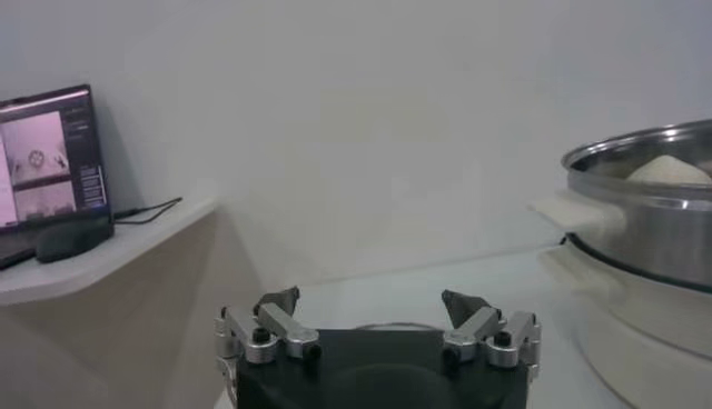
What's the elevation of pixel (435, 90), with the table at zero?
30.7 cm
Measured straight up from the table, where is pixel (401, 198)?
13.4 cm
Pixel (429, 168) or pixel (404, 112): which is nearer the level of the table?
pixel (429, 168)
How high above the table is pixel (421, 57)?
36.5 cm
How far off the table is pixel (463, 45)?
36.7 cm
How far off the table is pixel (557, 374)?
0.0 cm
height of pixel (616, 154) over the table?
20.0 cm
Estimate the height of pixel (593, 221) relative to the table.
19.0 cm
